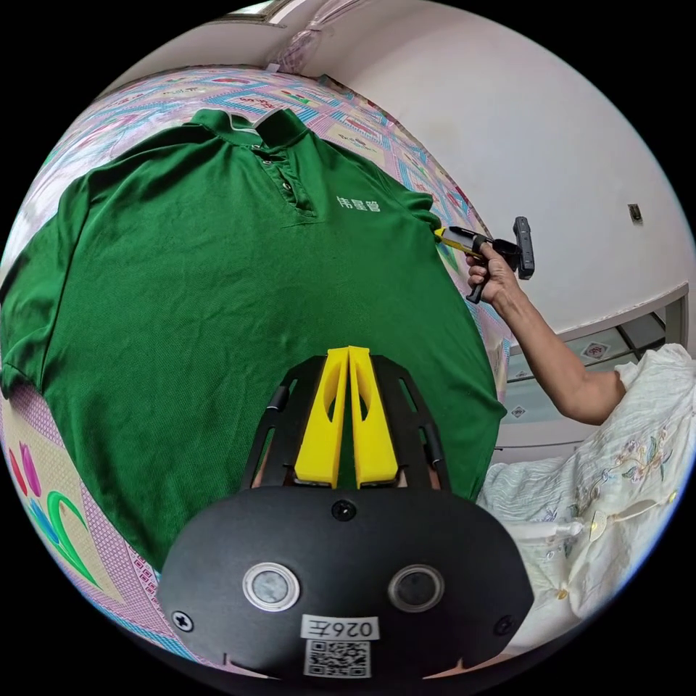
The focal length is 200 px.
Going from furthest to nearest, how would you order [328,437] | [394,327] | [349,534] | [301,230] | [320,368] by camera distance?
[394,327], [301,230], [320,368], [328,437], [349,534]

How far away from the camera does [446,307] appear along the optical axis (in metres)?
0.34

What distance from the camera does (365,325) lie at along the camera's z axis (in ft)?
0.69

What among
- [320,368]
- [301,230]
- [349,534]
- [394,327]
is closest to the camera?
[349,534]

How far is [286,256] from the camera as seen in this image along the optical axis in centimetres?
17.7

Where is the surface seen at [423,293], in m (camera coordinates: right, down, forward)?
(0.117, -0.094, 0.303)

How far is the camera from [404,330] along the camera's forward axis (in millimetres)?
249

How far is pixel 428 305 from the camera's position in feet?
0.99

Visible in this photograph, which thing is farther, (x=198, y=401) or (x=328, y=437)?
(x=198, y=401)

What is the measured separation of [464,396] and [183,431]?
1.232 ft

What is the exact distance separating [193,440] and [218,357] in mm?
62

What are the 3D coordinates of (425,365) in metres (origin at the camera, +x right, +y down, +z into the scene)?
(0.101, 0.016, 0.260)

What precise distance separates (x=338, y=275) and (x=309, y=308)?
0.06 metres

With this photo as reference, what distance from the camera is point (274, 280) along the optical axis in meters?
0.17

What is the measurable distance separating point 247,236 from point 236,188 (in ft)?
0.26

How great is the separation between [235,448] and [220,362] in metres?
0.06

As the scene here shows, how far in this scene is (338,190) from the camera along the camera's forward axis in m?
0.25

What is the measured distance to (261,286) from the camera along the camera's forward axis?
0.519 ft

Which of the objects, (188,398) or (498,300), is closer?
(188,398)

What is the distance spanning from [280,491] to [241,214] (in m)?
0.23

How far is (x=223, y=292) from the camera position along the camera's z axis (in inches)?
5.50

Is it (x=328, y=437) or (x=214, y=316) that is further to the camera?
(x=214, y=316)
